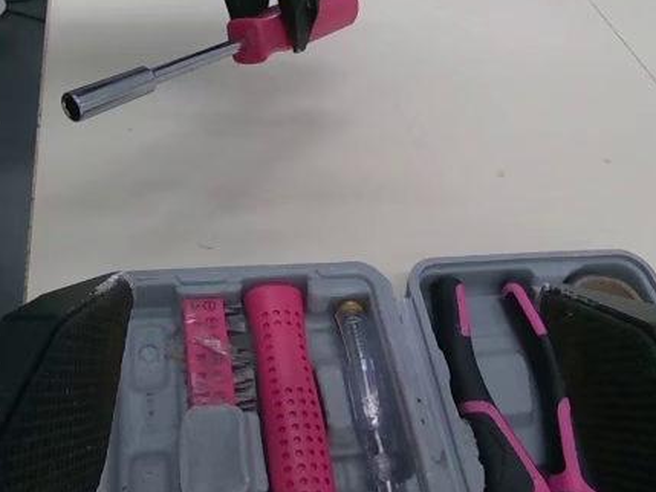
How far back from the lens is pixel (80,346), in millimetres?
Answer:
75 millimetres
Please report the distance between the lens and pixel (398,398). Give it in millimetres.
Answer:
221 millimetres
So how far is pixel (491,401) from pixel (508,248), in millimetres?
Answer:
98 millimetres
